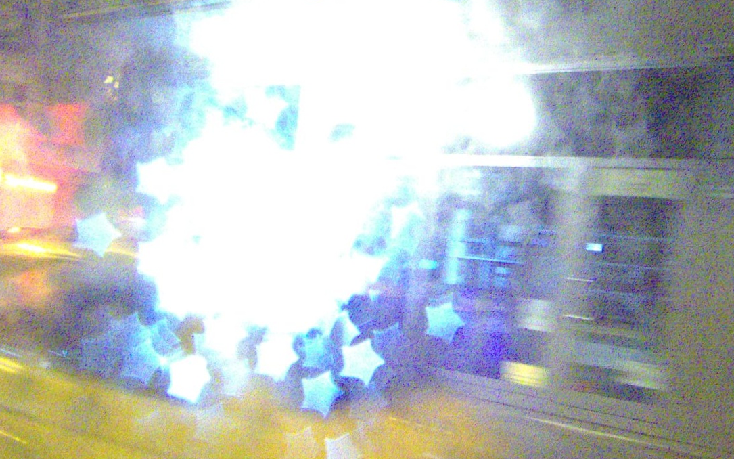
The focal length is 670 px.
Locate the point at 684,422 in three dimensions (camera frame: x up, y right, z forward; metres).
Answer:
(-1.64, 2.80, 5.84)

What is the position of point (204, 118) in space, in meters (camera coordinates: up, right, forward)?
(1.44, -2.21, 9.15)

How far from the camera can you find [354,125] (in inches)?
312

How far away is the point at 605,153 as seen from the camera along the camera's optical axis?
6.46 meters

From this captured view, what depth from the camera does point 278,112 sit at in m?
8.72

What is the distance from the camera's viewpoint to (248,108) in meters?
8.66

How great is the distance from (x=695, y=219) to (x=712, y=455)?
199 centimetres

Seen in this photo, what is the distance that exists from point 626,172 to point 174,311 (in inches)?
210

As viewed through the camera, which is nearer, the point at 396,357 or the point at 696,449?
the point at 396,357

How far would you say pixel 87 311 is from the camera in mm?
2204

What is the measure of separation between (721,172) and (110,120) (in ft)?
84.9

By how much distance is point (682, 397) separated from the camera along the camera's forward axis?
589cm

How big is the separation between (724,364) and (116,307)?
5435mm

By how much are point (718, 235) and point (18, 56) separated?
616 cm

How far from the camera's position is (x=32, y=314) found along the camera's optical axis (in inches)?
97.4

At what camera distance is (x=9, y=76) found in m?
5.60

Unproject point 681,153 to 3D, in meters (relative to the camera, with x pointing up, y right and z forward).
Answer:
(0.65, 2.82, 6.10)

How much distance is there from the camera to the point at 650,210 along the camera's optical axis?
6.23 metres

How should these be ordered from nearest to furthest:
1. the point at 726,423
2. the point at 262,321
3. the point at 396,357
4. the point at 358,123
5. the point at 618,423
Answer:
the point at 262,321, the point at 396,357, the point at 726,423, the point at 618,423, the point at 358,123

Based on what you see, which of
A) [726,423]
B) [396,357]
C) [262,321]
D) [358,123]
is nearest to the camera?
[262,321]

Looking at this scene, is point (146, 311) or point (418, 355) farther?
point (418, 355)

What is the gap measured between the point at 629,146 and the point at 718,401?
7.62ft

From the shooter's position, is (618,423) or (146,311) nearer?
(146,311)
